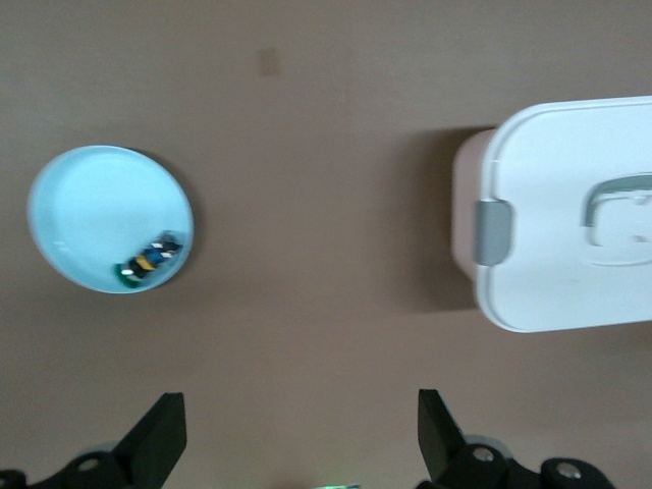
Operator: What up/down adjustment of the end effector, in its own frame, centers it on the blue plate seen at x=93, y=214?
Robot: 7.6 cm up
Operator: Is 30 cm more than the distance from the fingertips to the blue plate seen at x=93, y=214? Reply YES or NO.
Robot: NO
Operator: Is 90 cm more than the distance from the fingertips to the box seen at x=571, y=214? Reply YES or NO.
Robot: YES
